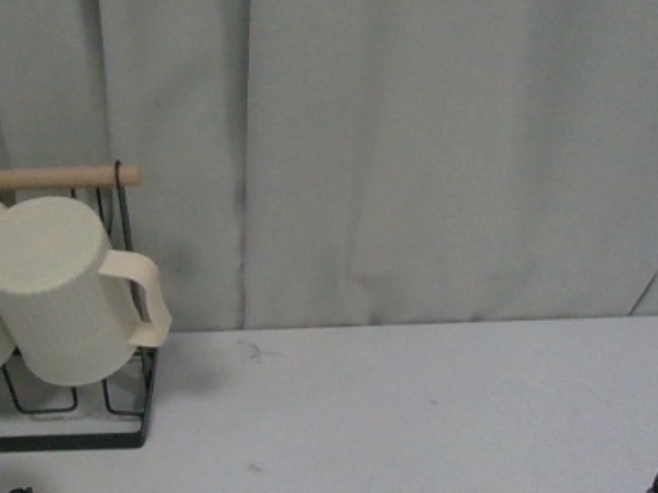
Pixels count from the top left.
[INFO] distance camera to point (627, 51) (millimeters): 542
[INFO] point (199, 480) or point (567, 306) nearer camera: point (199, 480)
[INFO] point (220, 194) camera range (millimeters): 558
